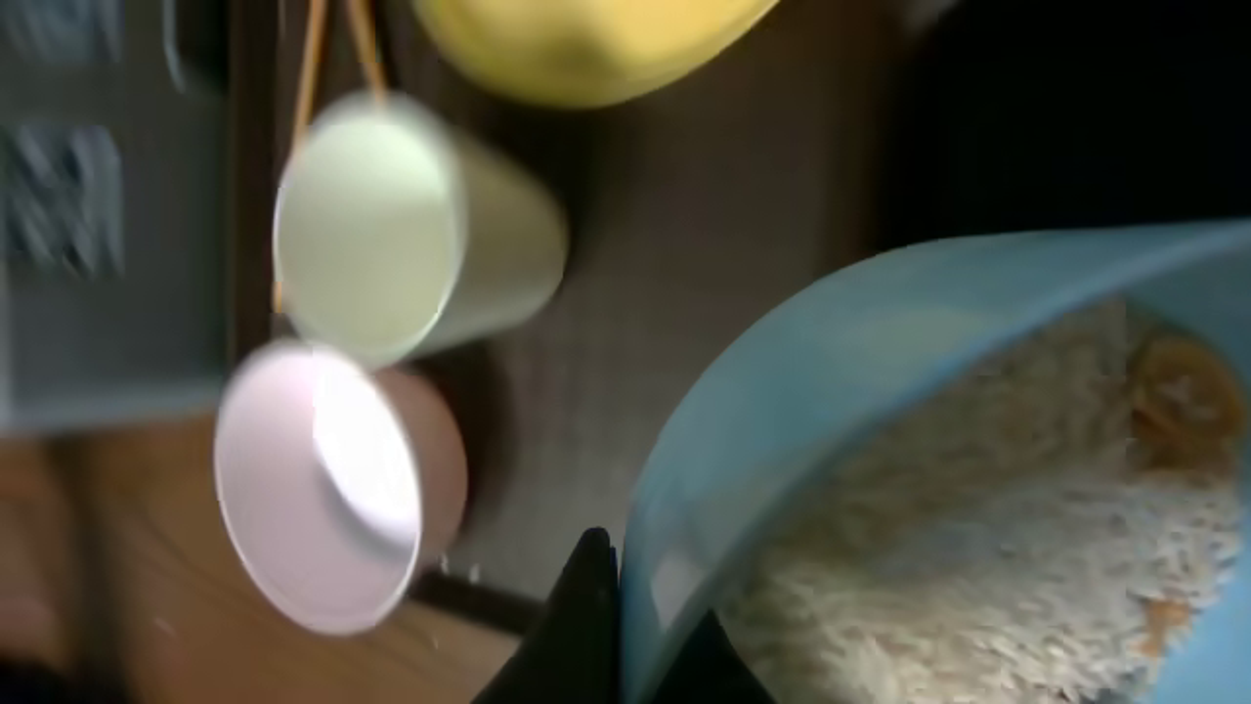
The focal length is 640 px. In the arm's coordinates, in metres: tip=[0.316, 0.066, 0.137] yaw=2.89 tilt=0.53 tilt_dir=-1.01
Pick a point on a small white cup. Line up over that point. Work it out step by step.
Small white cup: at (419, 227)
Spot straight below the gripper: (780, 422)
Error right in the picture ≈ -0.134 m
Error up in the picture ≈ 0.071 m
Picture right, in the arm's axes = (cos(yaw), sin(yaw)) = (cos(2.89), sin(2.89)) = (-0.969, 0.249)
Picture up, in the arm's axes = (-sin(yaw), cos(yaw)) = (-0.249, -0.969)
Move = error right * picture right + error up * picture up = -0.134 * (-0.969, 0.249) + 0.071 * (-0.249, -0.969) = (0.112, -0.102) m
Goal = tip + move = (0.316, 0.066) + (0.112, -0.102) = (0.428, -0.036) m
Length of the move = sqrt(0.112^2 + (-0.102)^2) = 0.151 m
Lined up already (within 0.02 m)? 0.151 >= 0.02, so no
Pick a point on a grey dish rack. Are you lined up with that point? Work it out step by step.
Grey dish rack: at (114, 77)
Spot straight below the gripper: (780, 422)
Error right in the picture ≈ -0.290 m
Error up in the picture ≈ 0.142 m
Picture right, in the arm's axes = (cos(yaw), sin(yaw)) = (cos(2.89), sin(2.89)) = (-0.969, 0.249)
Picture up, in the arm's axes = (-sin(yaw), cos(yaw)) = (-0.249, -0.969)
Move = error right * picture right + error up * picture up = -0.290 * (-0.969, 0.249) + 0.142 * (-0.249, -0.969) = (0.246, -0.210) m
Goal = tip + move = (0.316, 0.066) + (0.246, -0.210) = (0.562, -0.144) m
Length of the move = sqrt(0.246^2 + (-0.210)^2) = 0.323 m
Lined up (within 0.02 m)? 0.323 >= 0.02, so no
